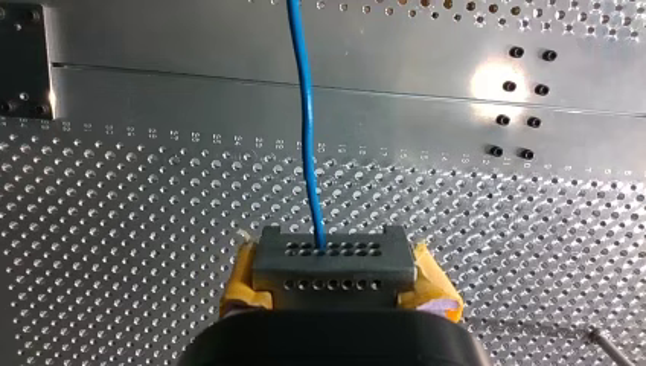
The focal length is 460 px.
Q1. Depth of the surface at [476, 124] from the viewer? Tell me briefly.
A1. From where the picture was taken, the surface at [476, 124] is about 0.433 meters away.

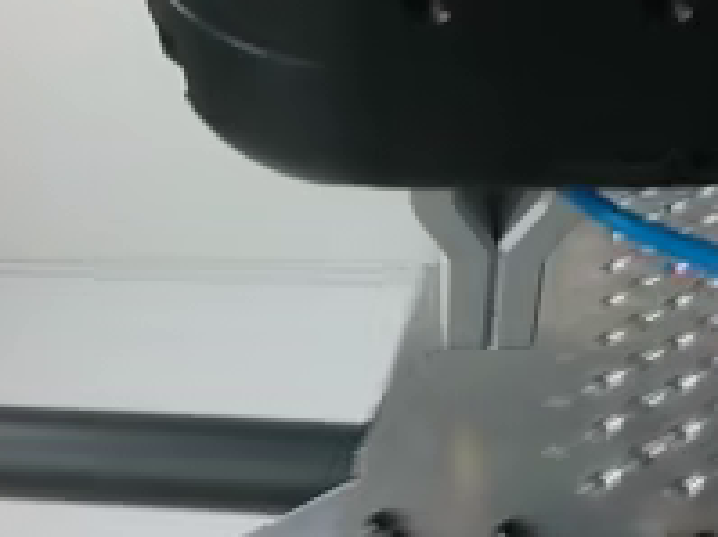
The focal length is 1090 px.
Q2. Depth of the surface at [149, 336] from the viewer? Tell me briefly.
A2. From where the picture was taken, the surface at [149, 336] is about 1.549 meters away.

